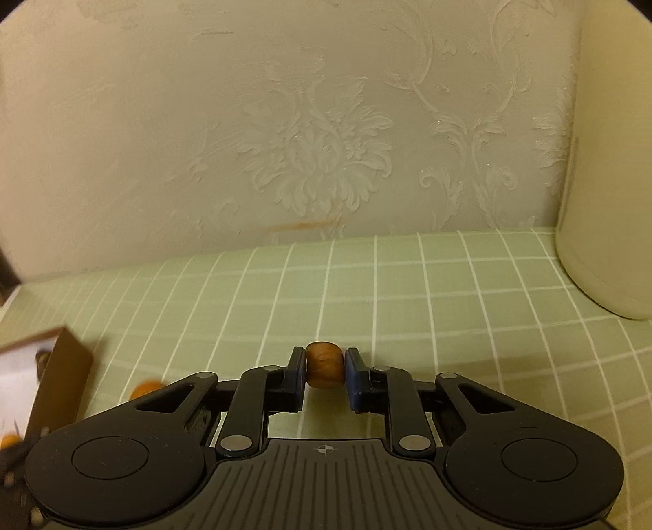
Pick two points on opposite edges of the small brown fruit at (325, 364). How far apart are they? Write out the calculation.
Real span ~ 2.1 cm
Edge pixels: (325, 342), (325, 388)
Apparent span = 388 - 342 = 46 px
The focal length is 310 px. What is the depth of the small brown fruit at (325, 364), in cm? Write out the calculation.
Depth = focal length * real span / apparent span = 310 * 2.1 / 46 = 14.2 cm
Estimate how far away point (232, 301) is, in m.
0.233
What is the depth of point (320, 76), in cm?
19.4
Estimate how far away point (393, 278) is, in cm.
21.5
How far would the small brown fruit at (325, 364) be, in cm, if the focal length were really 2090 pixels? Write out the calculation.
Depth = focal length * real span / apparent span = 2090 * 2.1 / 46 = 95.4 cm
